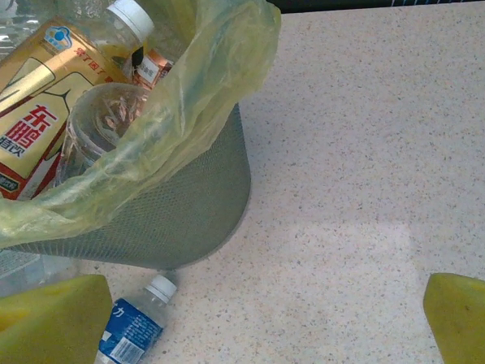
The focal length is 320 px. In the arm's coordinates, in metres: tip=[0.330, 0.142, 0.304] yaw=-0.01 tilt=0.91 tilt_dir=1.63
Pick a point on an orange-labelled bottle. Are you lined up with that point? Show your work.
Orange-labelled bottle: at (41, 120)
Going straight down, the gripper lands at: (290, 314)
Error right in the image: about -0.140 m
Error up in the image: about 0.104 m
Image right, in the arm's axes = (cos(yaw), sin(yaw)) = (cos(-0.01), sin(-0.01)) = (1.000, -0.010)
Image up, in the arm's axes = (-sin(yaw), cos(yaw)) = (0.010, 1.000)
Move = error right * image right + error up * image up = -0.140 * (1.000, -0.010) + 0.104 * (0.010, 1.000) = (-0.139, 0.105) m
New position = tip + move = (0.330, 0.142) + (-0.139, 0.105) = (0.191, 0.247) m
Distance to move = sqrt((-0.139)^2 + 0.105^2) = 0.174 m
Lined up (within 0.02 m)? 0.174 >= 0.02, so no
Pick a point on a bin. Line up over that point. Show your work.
Bin: at (162, 210)
Going straight down, the gripper lands at: (290, 314)
Error right in the image: about -0.074 m
Error up in the image: about 0.058 m
Image right, in the arm's axes = (cos(yaw), sin(yaw)) = (cos(-0.01), sin(-0.01)) = (1.000, -0.010)
Image up, in the arm's axes = (-sin(yaw), cos(yaw)) = (0.010, 1.000)
Move = error right * image right + error up * image up = -0.074 * (1.000, -0.010) + 0.058 * (0.010, 1.000) = (-0.073, 0.059) m
New position = tip + move = (0.330, 0.142) + (-0.073, 0.059) = (0.257, 0.201) m
Distance to move = sqrt((-0.073)^2 + 0.059^2) = 0.094 m
Lined up to begin with (within 0.02 m)? 0.094 >= 0.02, so no
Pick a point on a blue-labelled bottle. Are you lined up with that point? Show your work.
Blue-labelled bottle: at (134, 331)
Going straight down, the gripper lands at: (290, 314)
Error right in the image: about -0.153 m
Error up in the image: about -0.016 m
Image right, in the arm's axes = (cos(yaw), sin(yaw)) = (cos(-0.01), sin(-0.01)) = (1.000, -0.010)
Image up, in the arm's axes = (-sin(yaw), cos(yaw)) = (0.010, 1.000)
Move = error right * image right + error up * image up = -0.153 * (1.000, -0.010) + (-0.016) * (0.010, 1.000) = (-0.153, -0.014) m
New position = tip + move = (0.330, 0.142) + (-0.153, -0.014) = (0.177, 0.128) m
Distance to move = sqrt((-0.153)^2 + (-0.014)^2) = 0.154 m
Lined up (within 0.02 m)? 0.154 >= 0.02, so no
